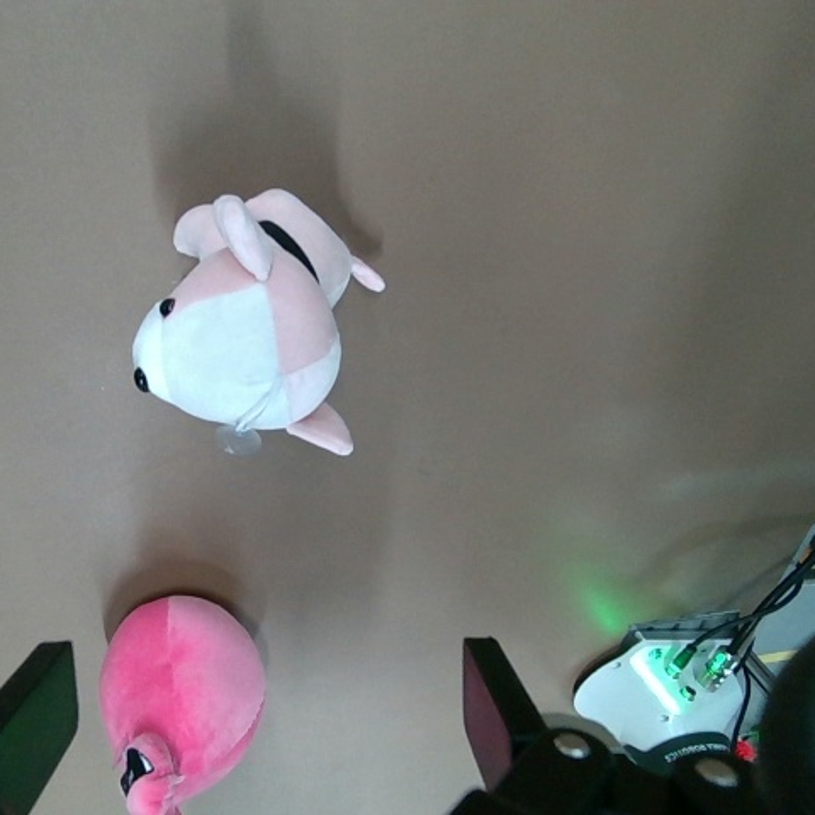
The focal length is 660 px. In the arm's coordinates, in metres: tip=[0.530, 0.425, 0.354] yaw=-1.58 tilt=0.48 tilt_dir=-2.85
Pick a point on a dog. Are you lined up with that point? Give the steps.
Dog: pixel (250, 340)
Going straight down, the gripper lands at: (224, 306)
Error right in the picture ≈ 0.011 m
Error up in the picture ≈ -0.014 m
Picture right, in the arm's axes = (cos(yaw), sin(yaw)) = (cos(-1.58), sin(-1.58)) = (-0.009, -1.000)
Picture up, in the arm's axes = (-sin(yaw), cos(yaw)) = (1.000, -0.009)
Move = error right · picture right + error up · picture up = 0.011 · (-0.009, -1.000) + (-0.014) · (1.000, -0.009) = (-0.014, -0.011) m
Goal = tip + move = (0.530, 0.425) + (-0.014, -0.011) = (0.516, 0.414) m
Length of the move = √((-0.014)² + (-0.011)²) = 0.018 m
Lined up (within 0.02 m)? 0.018 < 0.02, so yes
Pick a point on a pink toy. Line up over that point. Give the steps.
Pink toy: pixel (182, 688)
Going straight down, the gripper lands at: (224, 306)
Error right in the picture ≈ -0.061 m
Error up in the picture ≈ -0.352 m
Picture right, in the arm's axes = (cos(yaw), sin(yaw)) = (cos(-1.58), sin(-1.58)) = (-0.009, -1.000)
Picture up, in the arm's axes = (-sin(yaw), cos(yaw)) = (1.000, -0.009)
Move = error right · picture right + error up · picture up = -0.061 · (-0.009, -1.000) + (-0.352) · (1.000, -0.009) = (-0.351, 0.064) m
Goal = tip + move = (0.530, 0.425) + (-0.351, 0.064) = (0.179, 0.489) m
Length of the move = √((-0.351)² + 0.064²) = 0.357 m
Already lined up (within 0.02 m)? 0.357 ≥ 0.02, so no
